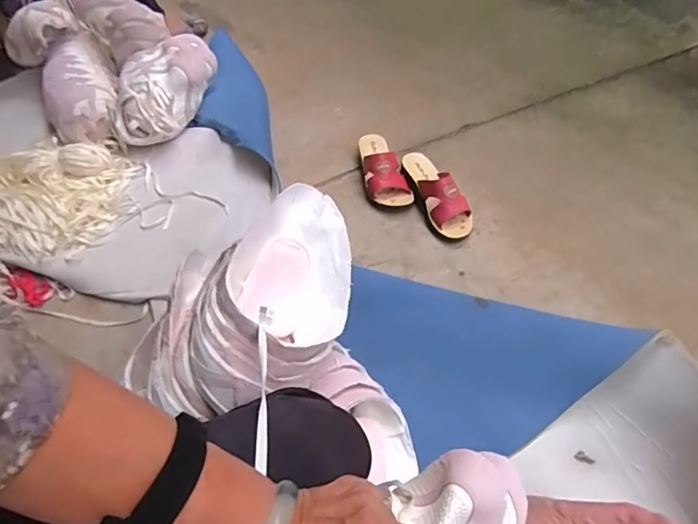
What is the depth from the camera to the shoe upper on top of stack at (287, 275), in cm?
61.0
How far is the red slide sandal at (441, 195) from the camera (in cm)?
102.5
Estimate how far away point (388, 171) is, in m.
1.043
